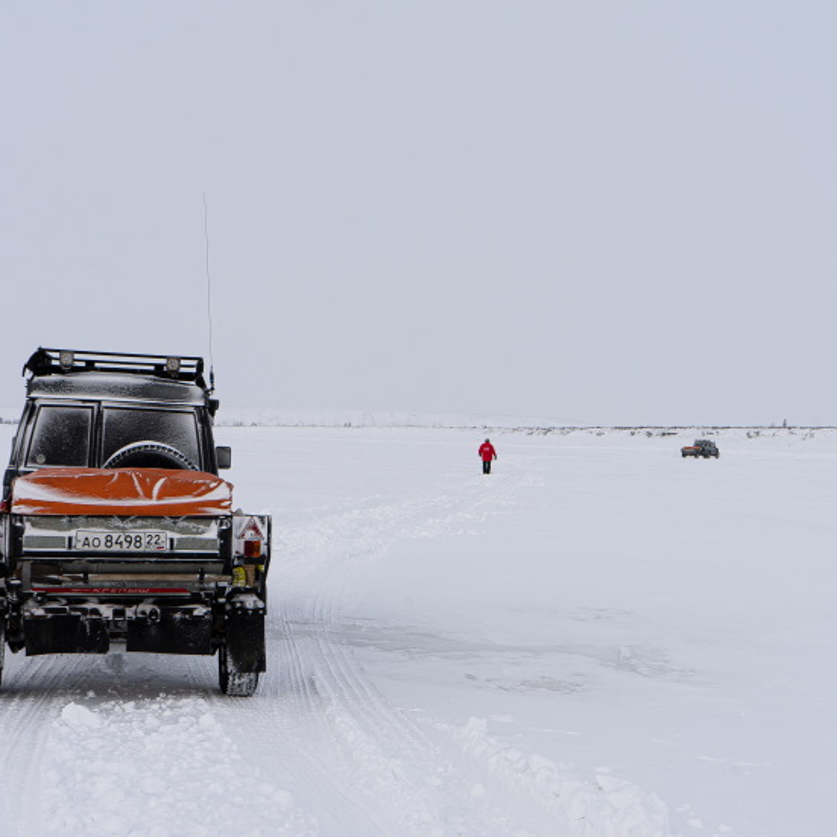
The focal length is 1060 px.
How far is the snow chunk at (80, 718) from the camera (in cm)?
669.9
